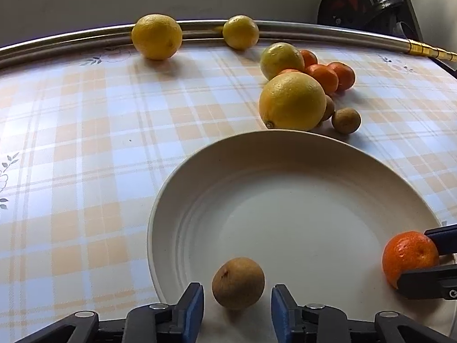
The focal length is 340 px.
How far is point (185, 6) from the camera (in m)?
1.227
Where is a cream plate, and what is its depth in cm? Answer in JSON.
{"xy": [305, 205], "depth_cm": 23.8}
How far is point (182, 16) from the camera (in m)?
1.260
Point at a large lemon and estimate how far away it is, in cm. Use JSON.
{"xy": [155, 34], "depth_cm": 33.1}
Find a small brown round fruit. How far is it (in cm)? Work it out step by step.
Location: (237, 284)
Edges: (215, 299), (261, 269)
Size in pixels = √((261 - 215)² + (299 - 269)²) = 55 px
True size ≈ 2.7 cm
Distance from the camera = focal length · true size / size in pixels = 340 · 2.7 / 55 = 16.7 cm
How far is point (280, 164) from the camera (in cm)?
25.5
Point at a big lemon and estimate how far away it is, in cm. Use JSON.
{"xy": [280, 56], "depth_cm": 32.4}
